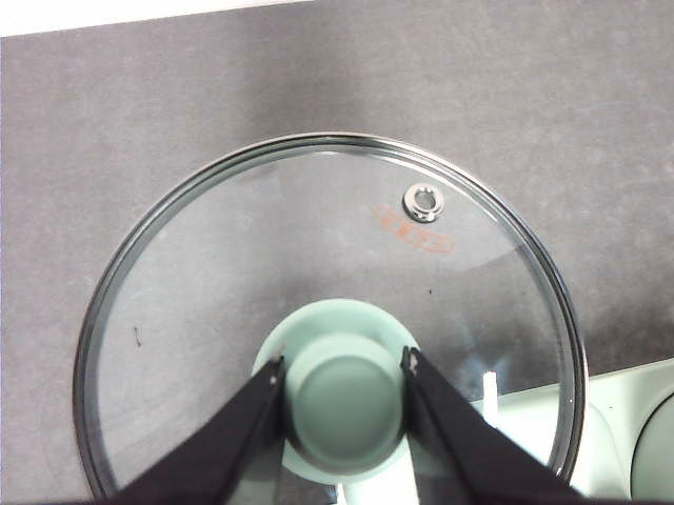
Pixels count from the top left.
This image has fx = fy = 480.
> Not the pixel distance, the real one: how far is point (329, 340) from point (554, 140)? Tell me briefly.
15.6 inches
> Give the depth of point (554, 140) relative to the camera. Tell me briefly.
About 17.1 inches from the camera.
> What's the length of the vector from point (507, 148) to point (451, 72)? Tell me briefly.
It comes to 3.5 inches.
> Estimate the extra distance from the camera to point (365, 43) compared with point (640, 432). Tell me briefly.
Around 5.0 inches, I think.
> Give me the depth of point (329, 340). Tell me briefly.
Its depth is about 4.4 inches.
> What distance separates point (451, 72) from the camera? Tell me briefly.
About 17.5 inches from the camera.
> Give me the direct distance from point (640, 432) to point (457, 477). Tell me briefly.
That's roughly 12.3 inches.
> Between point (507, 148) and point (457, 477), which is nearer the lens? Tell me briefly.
Point (457, 477), by the look of it.
